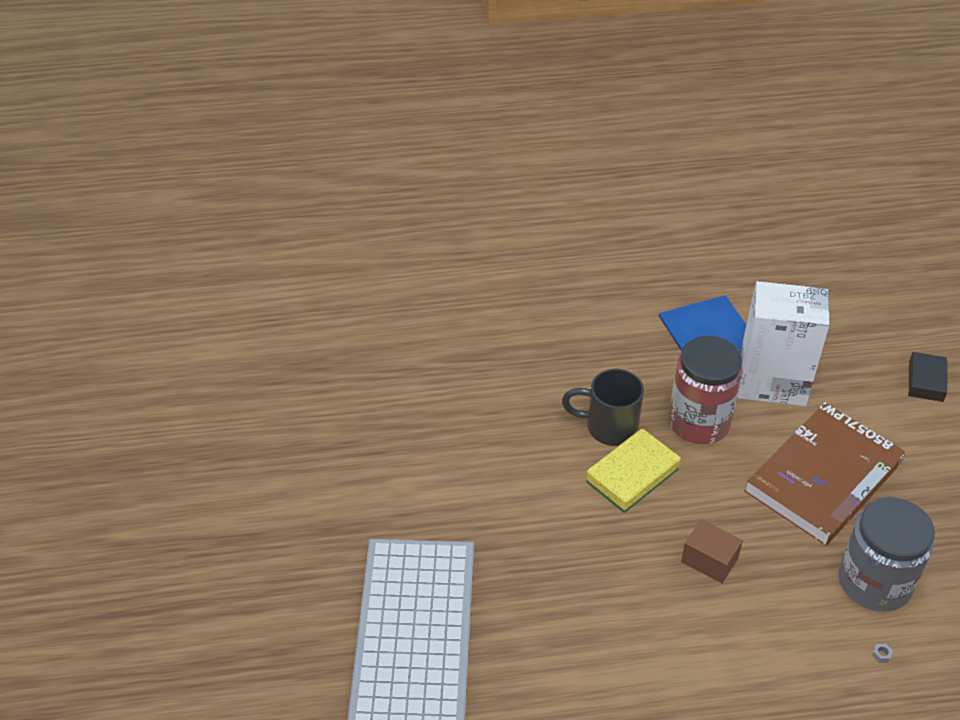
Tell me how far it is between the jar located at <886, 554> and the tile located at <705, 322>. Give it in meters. around 0.50 meters
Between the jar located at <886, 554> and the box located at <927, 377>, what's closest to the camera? the jar
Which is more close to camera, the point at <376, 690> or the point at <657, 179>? the point at <376, 690>
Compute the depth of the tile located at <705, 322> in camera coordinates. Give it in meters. around 1.84 meters
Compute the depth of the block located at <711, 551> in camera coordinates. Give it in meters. around 1.53 meters
